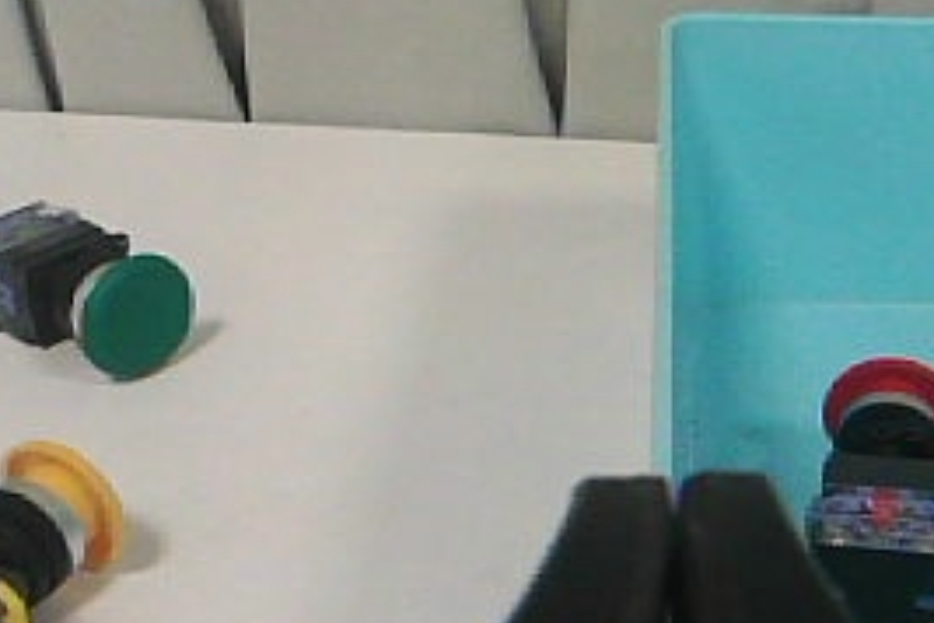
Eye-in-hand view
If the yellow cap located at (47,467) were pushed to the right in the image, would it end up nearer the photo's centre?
Yes.
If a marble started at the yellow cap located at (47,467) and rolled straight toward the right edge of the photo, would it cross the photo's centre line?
Yes.
